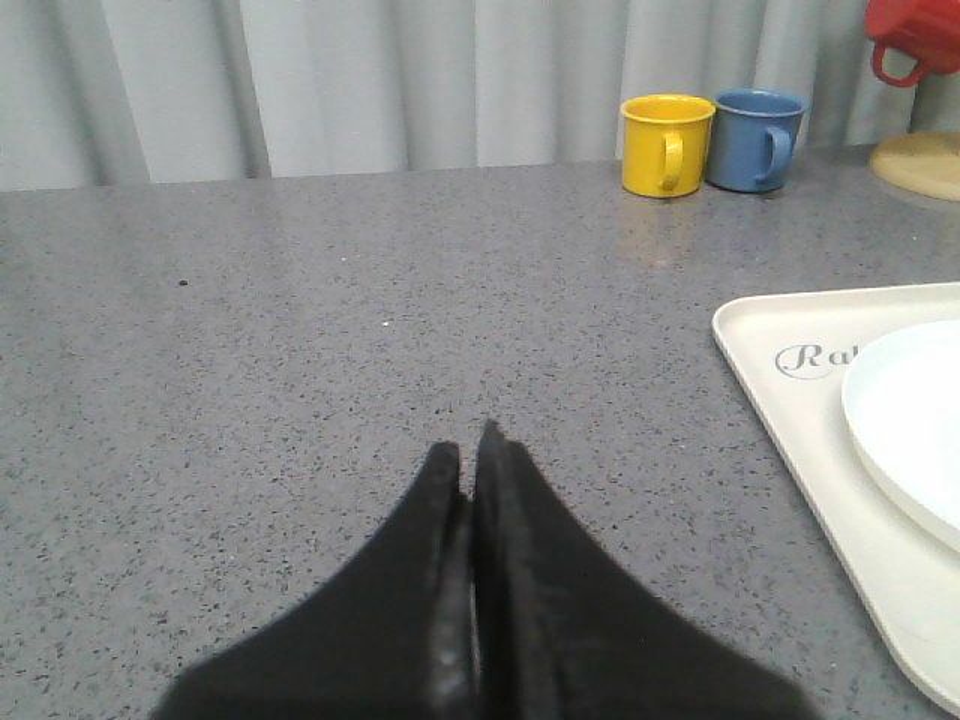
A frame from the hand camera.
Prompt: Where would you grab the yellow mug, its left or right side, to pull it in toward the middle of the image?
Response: Left.

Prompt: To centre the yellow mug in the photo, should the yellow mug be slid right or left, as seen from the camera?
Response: Left.

